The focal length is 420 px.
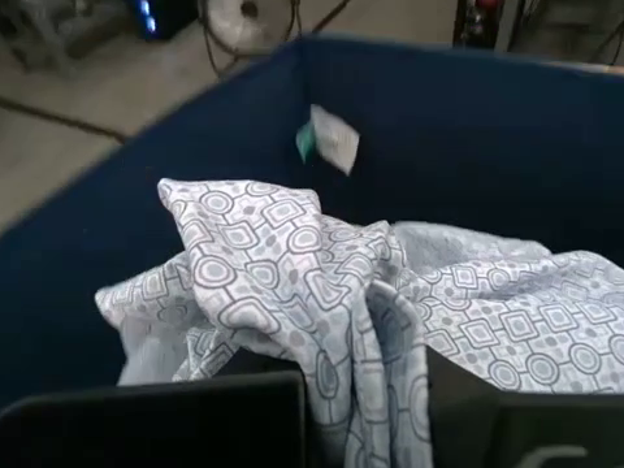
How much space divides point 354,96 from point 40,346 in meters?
0.235

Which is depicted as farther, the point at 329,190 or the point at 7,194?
the point at 7,194

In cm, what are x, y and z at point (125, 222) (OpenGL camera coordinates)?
(-10.6, 0.6, -23.5)

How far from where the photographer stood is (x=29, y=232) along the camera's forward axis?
0.202 metres

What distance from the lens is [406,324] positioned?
0.264 feet

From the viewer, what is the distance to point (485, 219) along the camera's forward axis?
10.91 inches

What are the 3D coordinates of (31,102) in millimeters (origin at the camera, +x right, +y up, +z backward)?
(-1888, 890, -2740)

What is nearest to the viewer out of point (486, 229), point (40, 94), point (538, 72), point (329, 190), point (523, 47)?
point (538, 72)

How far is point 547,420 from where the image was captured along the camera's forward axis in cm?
3.6

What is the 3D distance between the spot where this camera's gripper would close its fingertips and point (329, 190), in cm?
23.2

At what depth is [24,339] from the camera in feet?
0.691

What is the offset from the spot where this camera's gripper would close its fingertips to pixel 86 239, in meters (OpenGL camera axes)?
(-0.128, 0.017, -0.113)

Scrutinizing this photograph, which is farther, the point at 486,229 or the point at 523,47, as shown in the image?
the point at 523,47

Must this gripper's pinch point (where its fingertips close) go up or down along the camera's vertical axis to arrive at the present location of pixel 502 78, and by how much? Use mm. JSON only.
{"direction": "up", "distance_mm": 101}

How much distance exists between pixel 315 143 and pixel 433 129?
0.285 feet

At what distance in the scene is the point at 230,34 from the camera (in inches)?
100.42

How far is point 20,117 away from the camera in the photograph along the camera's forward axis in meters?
2.645

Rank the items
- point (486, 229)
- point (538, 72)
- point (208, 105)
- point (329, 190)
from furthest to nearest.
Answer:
point (329, 190), point (486, 229), point (208, 105), point (538, 72)

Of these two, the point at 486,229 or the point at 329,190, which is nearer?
the point at 486,229

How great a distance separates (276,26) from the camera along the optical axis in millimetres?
2576

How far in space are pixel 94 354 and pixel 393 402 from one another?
0.231 meters

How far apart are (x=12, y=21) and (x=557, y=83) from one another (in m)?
3.807

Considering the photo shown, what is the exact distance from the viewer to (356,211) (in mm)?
335

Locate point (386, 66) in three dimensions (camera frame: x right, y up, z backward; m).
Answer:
(0.044, 0.099, -0.251)

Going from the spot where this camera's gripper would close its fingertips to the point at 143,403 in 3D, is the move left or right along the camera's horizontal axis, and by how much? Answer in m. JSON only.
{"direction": "left", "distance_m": 0.019}

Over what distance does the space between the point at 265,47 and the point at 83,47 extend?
5.255 ft

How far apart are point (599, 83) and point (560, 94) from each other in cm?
1.6
